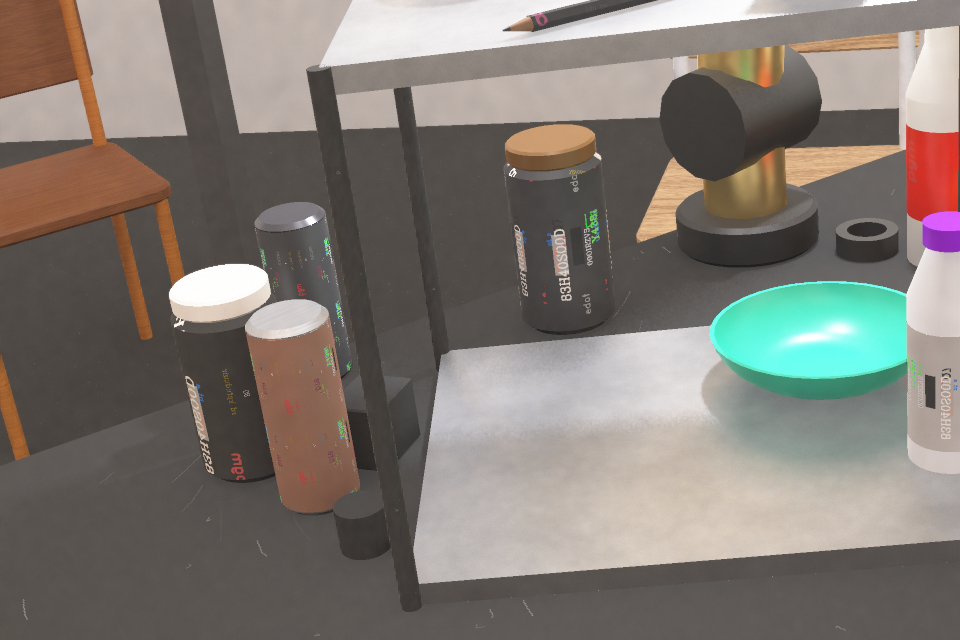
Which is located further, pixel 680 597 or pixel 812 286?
pixel 812 286

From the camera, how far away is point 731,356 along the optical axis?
41.28 inches

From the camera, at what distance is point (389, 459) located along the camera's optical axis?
2.746 ft

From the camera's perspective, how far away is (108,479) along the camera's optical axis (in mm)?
1069

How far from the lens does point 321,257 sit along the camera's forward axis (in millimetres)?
1122

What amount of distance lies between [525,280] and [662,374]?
156mm

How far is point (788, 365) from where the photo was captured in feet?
3.464

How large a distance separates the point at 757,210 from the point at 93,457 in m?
0.568

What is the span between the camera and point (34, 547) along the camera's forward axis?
997 millimetres

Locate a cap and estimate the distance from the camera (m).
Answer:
(361, 525), 0.924 m

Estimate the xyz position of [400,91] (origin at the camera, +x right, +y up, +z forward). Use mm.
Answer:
(-56, 160, 1065)

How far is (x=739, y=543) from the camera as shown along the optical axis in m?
0.874

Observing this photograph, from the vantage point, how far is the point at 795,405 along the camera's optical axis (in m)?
1.012

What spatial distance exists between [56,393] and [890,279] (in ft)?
7.800

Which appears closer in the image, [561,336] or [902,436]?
[902,436]

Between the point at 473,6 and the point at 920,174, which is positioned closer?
the point at 473,6

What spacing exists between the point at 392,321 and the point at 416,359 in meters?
2.179

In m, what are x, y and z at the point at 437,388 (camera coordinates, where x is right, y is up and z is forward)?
(-0.031, -0.049, 1.100)
